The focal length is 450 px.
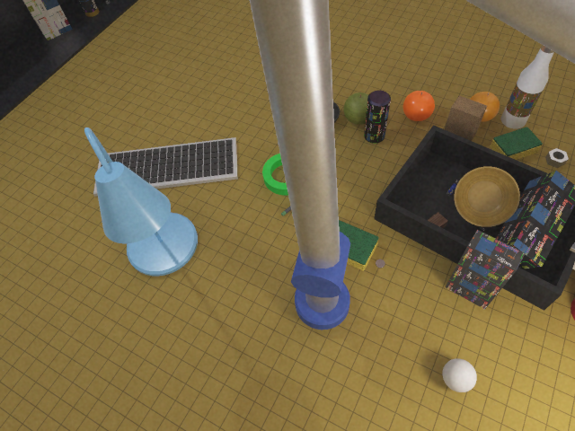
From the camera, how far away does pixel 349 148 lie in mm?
1132

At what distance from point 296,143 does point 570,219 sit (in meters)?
0.794

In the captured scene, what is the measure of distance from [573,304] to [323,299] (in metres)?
0.489

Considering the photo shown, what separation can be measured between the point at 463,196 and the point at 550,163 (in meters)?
0.275

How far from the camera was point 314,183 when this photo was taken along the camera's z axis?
0.523m

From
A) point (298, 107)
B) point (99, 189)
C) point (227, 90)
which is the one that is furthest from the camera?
point (227, 90)

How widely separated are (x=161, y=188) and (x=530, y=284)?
837 mm

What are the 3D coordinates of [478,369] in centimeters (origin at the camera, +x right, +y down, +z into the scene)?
(35.1, 28.4, 82.1)

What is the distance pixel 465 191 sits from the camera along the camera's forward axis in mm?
958

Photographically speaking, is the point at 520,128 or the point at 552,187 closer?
the point at 552,187

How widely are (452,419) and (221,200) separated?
663mm

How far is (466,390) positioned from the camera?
2.526 feet

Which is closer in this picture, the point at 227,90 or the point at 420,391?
the point at 420,391

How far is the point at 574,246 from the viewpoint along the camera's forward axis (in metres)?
0.473

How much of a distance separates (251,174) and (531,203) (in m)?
0.620

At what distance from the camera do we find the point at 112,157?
1.153m

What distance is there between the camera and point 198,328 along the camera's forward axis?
0.904 m

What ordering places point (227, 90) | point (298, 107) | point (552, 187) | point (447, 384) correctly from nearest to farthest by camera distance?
1. point (298, 107)
2. point (447, 384)
3. point (552, 187)
4. point (227, 90)

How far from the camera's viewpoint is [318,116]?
440 mm

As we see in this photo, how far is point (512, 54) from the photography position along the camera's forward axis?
4.194 ft

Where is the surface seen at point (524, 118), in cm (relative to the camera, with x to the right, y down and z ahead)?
(58.2, -23.9, 109.6)

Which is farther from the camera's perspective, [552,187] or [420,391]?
[552,187]

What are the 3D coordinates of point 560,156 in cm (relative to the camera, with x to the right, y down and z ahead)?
(64.7, -14.0, 106.0)
